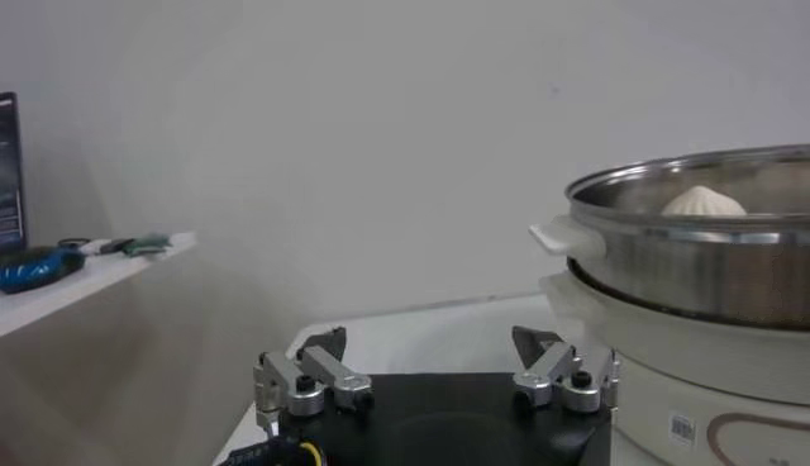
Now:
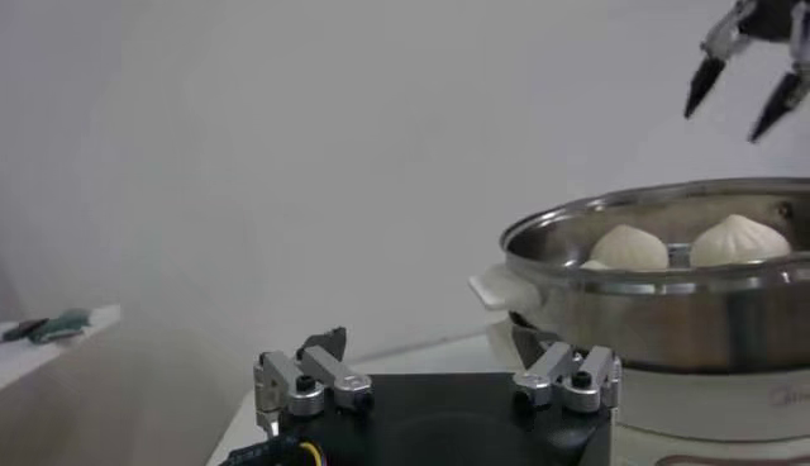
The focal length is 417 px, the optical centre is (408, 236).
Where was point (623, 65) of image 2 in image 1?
[721, 17]
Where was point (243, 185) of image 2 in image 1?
[311, 129]
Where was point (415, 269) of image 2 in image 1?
[471, 224]
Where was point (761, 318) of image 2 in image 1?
out of view
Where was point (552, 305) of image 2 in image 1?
[616, 253]
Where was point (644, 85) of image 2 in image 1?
[743, 41]
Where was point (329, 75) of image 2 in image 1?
[401, 21]
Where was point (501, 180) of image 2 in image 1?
[569, 139]
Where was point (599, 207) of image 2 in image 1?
[676, 168]
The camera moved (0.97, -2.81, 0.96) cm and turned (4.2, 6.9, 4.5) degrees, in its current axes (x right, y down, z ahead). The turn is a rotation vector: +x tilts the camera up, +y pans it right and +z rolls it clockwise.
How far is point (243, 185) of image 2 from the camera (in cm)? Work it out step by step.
Same point in image 1: (311, 129)
Lens distortion: small
Without the rotation = (311, 129) rotated by (-4.2, -6.9, -4.5) degrees = (251, 168)
Disparity in y = 168 - 185 = -17 px
Pixels from centre = 168 - 236 = -68 px
Depth = (focal length * move down - pixels from centre * move ahead) / disparity = (417 * (-2.81) - (-68) * 0.96) / (-17) = (-1171.77 - (-65.28)) / (-17) = -1106.49 / (-17) = 65.1 cm
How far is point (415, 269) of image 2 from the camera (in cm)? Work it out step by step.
Same point in image 1: (471, 224)
Lens distortion: small
Without the rotation = (471, 224) rotated by (-4.2, -6.9, -4.5) degrees = (420, 252)
Disparity in y = 252 - 269 = -17 px
Pixels from centre = 252 - 236 = 16 px
Depth = (focal length * move down - pixels from centre * move ahead) / disparity = (417 * (-2.81) - 16 * 0.96) / (-17) = (-1171.77 - 15.36) / (-17) = -1187.13 / (-17) = 69.8 cm
